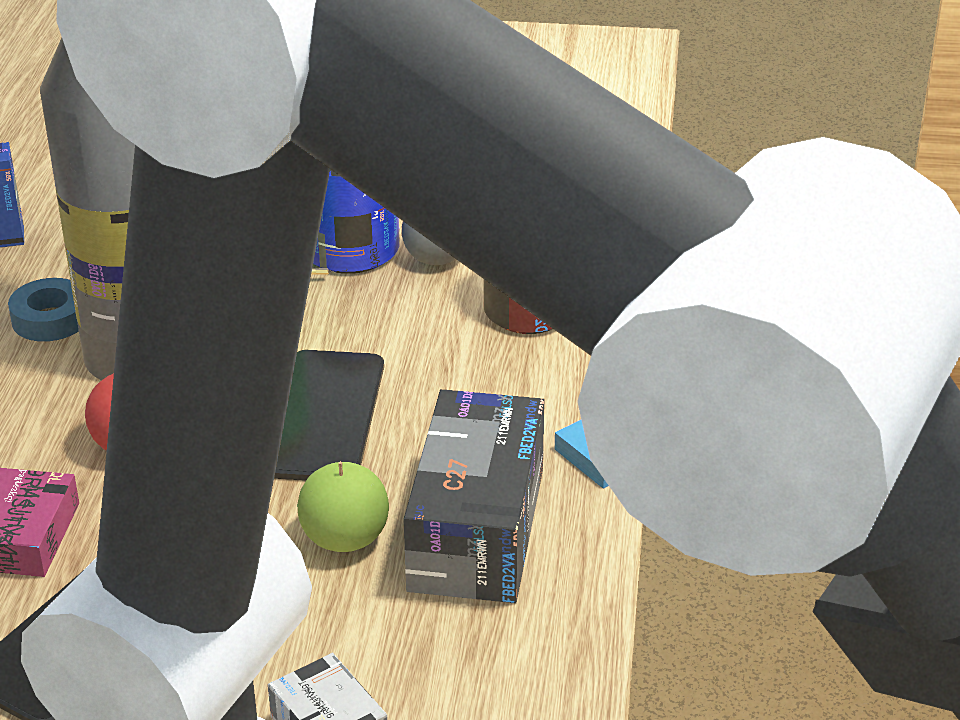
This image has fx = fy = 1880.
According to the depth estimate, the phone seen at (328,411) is 1.38 meters from the camera.
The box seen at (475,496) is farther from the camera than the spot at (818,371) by 0.65 meters.
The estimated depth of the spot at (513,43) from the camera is 0.66 meters.
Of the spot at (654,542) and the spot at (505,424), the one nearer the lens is the spot at (505,424).
